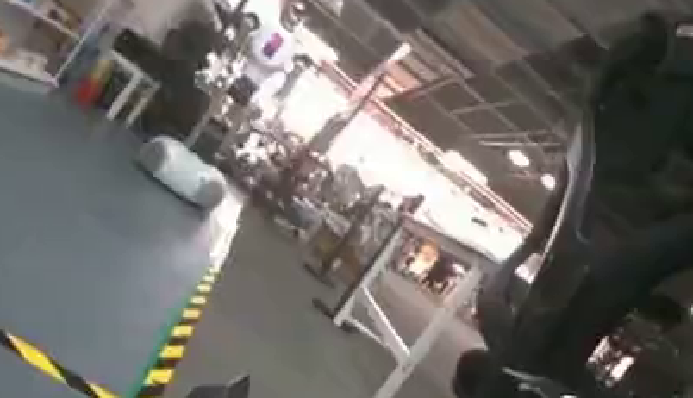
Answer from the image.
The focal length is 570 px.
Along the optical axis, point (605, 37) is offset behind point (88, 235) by 2.9 m.
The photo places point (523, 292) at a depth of 0.8 m.
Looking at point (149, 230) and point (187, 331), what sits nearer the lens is point (187, 331).
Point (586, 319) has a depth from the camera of 0.7 m.
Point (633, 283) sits 0.6 m from the camera.
